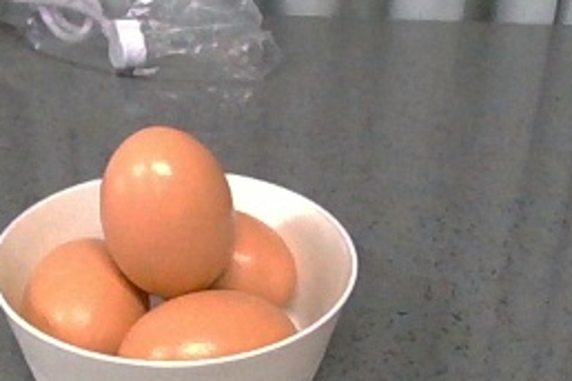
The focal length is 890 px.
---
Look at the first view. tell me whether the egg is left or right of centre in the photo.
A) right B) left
B

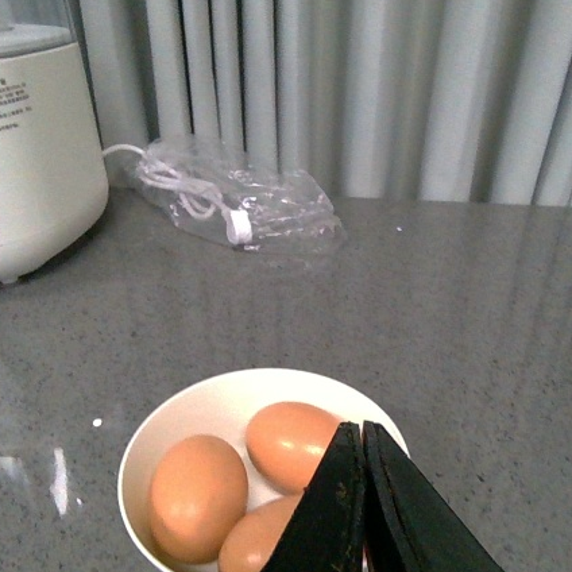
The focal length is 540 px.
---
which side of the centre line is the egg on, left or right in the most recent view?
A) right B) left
B

